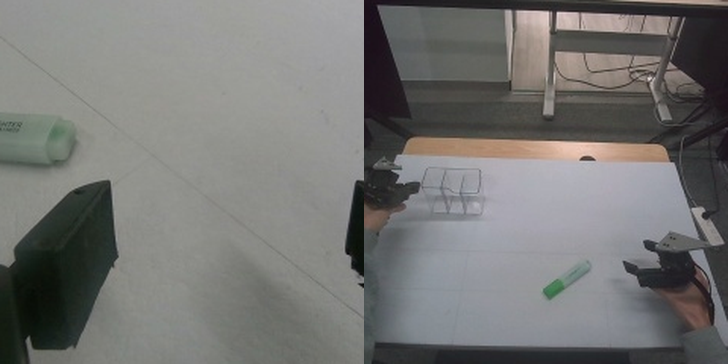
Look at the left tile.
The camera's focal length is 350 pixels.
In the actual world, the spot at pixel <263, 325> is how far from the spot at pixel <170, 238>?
5.0 cm
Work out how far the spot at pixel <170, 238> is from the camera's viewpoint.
14.6 cm
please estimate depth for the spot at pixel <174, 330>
12.3 cm
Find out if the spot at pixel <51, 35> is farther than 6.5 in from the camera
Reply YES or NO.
YES
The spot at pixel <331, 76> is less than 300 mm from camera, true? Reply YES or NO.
YES
